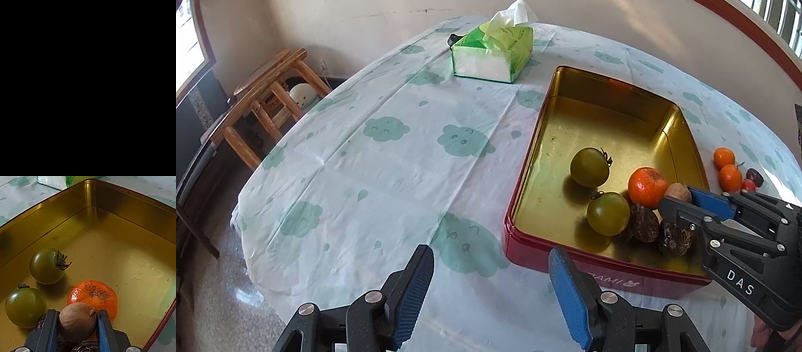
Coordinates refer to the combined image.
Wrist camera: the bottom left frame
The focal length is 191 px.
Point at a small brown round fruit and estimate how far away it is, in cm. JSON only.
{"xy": [77, 325], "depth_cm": 10.5}
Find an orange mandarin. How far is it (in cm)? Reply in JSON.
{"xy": [93, 298], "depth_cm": 14.5}
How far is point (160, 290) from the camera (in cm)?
18.2
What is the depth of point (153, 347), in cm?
14.6
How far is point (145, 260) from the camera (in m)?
0.208
